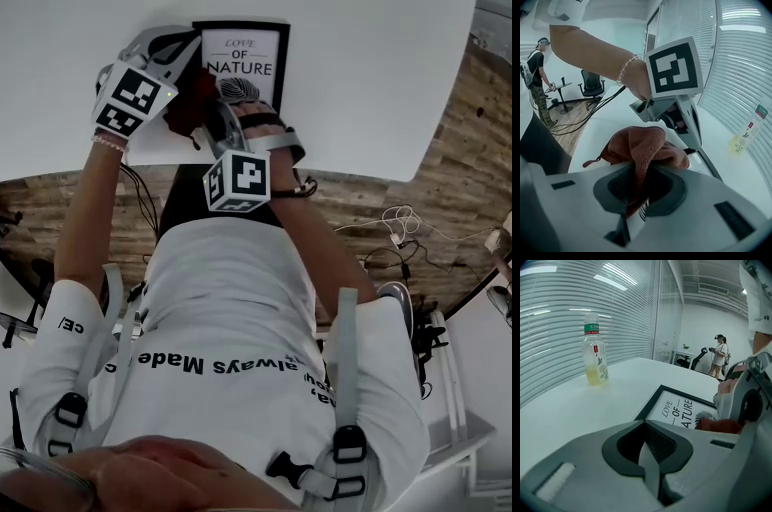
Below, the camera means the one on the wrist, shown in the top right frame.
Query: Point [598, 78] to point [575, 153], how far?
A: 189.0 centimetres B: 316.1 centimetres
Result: A
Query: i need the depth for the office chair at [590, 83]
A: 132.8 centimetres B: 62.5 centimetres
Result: A
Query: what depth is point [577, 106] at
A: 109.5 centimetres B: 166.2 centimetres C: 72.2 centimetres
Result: B
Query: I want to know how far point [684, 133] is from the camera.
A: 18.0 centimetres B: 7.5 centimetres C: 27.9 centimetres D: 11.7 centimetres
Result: D
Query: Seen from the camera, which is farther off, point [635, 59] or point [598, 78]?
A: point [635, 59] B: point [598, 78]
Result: B
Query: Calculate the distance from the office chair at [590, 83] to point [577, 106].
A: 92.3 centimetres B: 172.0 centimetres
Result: A
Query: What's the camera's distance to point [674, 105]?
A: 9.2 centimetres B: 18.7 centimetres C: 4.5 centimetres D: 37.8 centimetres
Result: A
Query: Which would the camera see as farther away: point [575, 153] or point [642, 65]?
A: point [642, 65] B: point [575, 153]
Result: B
